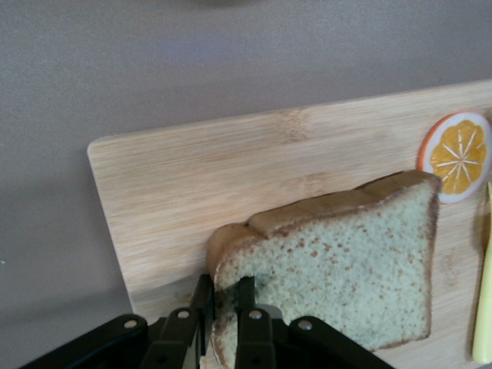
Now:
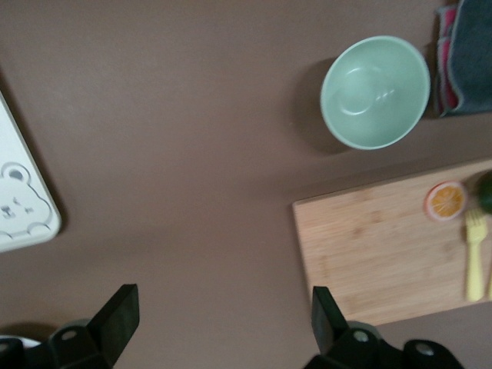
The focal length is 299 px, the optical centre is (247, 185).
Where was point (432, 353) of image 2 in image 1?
on the gripper
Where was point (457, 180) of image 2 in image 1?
[480, 110]
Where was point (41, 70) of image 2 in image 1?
out of view
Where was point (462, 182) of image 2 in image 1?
[487, 116]
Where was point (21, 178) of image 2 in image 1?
out of view
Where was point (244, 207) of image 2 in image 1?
out of view
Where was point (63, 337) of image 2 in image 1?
on the gripper
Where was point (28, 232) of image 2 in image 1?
out of view
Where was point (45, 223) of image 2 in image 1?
out of view
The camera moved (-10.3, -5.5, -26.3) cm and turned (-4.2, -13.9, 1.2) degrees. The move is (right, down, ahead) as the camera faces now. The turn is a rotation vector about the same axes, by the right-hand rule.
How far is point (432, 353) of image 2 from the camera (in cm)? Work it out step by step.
Match in image 1: it moves with the camera, so can't triangulate
Depth ≈ 9.3 cm
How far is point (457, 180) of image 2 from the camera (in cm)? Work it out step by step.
Match in image 1: (480, 110)
Lens distortion: small
With the camera's turn undone = (480, 110) rotated by (4.2, 13.9, -1.2) degrees = (634, 54)
Parallax in x = 634 − 457 = 177 px
Pixels from centre = 634 − 247 = 387 px
Depth = (focal length × move right − pixels from centre × move ahead) ÷ parallax = (299 × (-10.3) − 387 × (-26.3)) ÷ 177 = (-3079.7 − (-10178.1)) ÷ 177 = 7098.4 ÷ 177 = 40.1 cm
